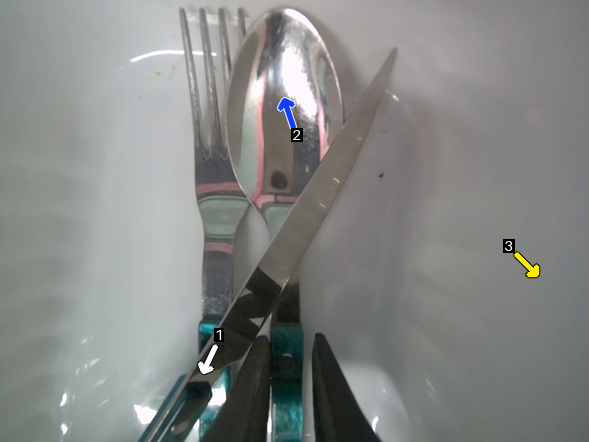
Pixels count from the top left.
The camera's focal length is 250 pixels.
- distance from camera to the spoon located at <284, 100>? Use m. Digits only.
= 0.082
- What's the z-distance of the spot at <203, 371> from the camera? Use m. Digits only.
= 0.089
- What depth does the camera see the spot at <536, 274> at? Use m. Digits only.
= 0.106
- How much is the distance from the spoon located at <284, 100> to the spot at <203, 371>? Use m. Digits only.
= 0.093
